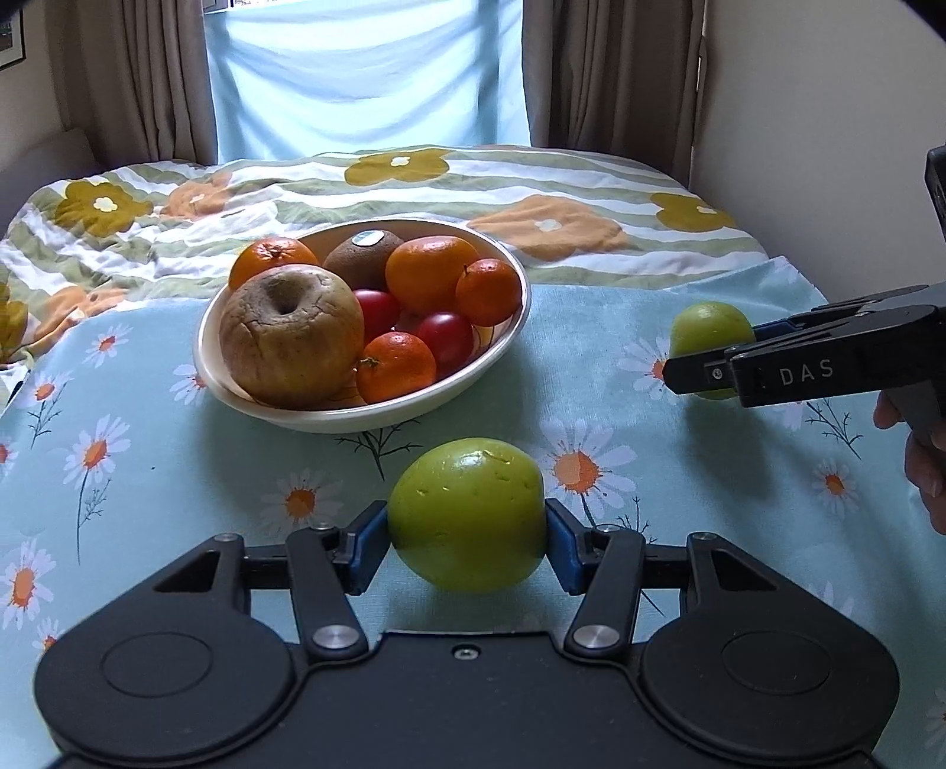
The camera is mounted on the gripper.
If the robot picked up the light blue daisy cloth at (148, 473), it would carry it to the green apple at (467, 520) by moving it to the right in the frame.
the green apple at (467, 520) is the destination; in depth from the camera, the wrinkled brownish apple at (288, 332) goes closer
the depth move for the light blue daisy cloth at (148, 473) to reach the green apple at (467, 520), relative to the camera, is closer
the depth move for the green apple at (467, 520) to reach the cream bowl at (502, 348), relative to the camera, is farther
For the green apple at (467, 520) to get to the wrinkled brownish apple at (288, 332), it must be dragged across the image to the left.
